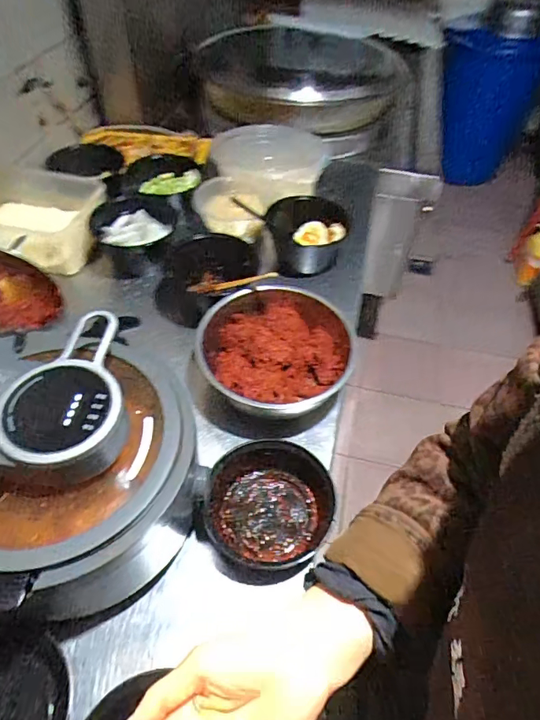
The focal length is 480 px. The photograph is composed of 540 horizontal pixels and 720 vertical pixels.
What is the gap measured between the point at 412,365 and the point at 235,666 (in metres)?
2.044

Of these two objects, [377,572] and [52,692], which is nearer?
[377,572]

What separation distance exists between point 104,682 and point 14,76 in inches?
46.65

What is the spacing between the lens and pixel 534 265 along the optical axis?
7.339ft

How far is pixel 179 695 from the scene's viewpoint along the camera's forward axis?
12.07 inches

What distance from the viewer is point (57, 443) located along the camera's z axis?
1.448 ft

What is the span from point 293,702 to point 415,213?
4.716ft

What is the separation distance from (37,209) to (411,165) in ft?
4.717

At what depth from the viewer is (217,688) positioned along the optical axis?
0.309 metres

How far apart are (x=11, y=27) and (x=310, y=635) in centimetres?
122.5

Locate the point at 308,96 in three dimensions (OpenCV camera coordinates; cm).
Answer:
(10.5, -72.1, 130.3)

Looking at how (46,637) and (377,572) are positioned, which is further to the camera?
(46,637)

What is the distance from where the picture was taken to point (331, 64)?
4.392ft

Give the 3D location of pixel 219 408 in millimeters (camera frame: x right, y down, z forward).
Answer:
(-82, 78, 765)

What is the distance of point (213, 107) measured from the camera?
1.607 metres

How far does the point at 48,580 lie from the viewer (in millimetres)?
430

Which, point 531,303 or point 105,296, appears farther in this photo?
point 531,303

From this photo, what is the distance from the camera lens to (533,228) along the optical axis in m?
2.337

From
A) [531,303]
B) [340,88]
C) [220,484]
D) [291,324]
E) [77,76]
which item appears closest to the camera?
[220,484]

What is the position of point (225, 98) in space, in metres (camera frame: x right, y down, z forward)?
(-0.139, -0.816, 1.484)

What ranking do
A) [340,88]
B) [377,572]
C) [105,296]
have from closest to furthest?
[377,572] → [105,296] → [340,88]

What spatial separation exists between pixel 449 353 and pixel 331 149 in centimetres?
119.5

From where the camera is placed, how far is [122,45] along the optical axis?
1367mm
